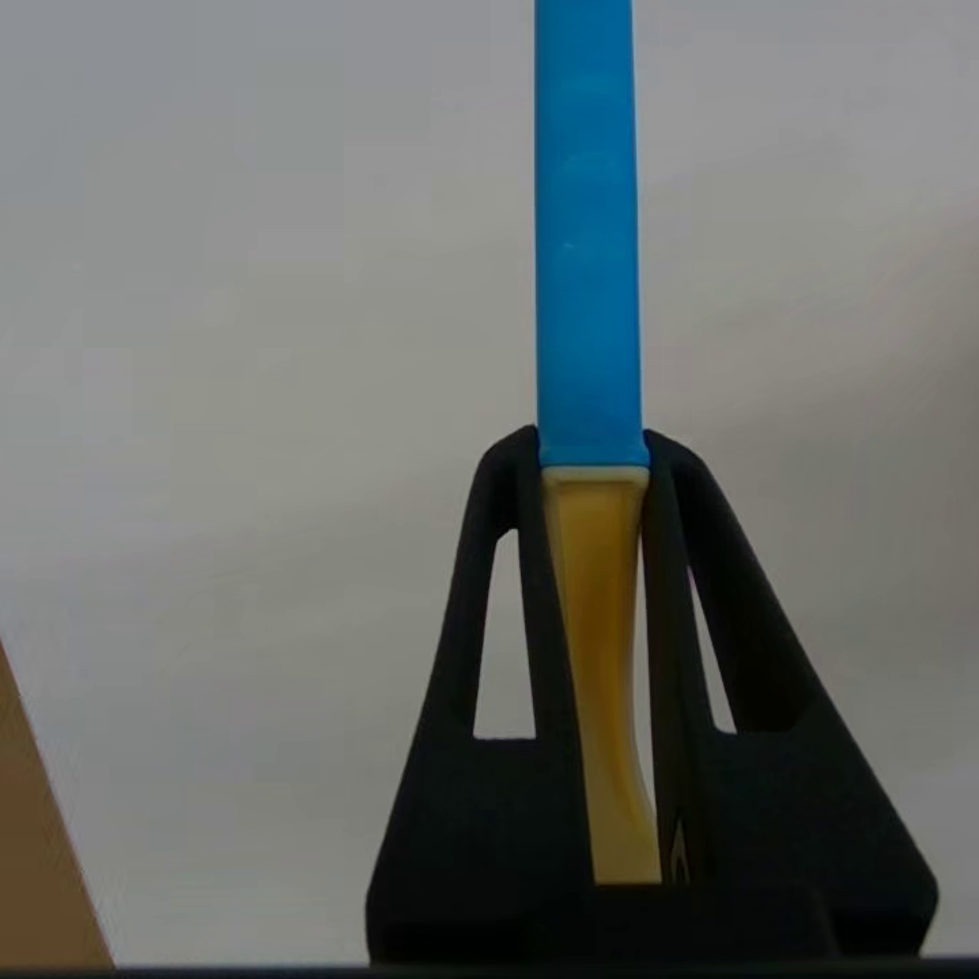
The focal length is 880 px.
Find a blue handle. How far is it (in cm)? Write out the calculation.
Pixel: (588, 172)
Opposite edges: (535, 235), (637, 231)
Size in pixels = sqrt((637 - 535)^2 + (235 - 231)^2) = 102 px
Real size: about 1.3 cm
Distance from the camera = focal length * real size / size in pixels = 880 * 1.3 / 102 = 11.2 cm
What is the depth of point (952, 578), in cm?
24.0
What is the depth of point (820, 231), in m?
0.233
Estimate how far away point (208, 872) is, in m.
0.312
